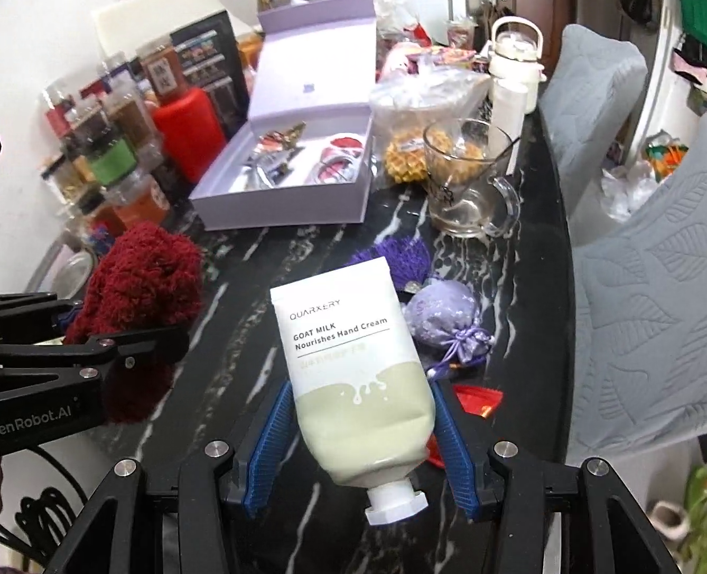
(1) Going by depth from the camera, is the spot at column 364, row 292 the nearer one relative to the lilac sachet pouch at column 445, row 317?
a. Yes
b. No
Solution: a. Yes
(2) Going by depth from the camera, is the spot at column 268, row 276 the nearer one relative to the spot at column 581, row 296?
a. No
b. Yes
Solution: b. Yes
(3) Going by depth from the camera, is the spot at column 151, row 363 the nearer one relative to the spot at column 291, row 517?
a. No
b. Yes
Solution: b. Yes
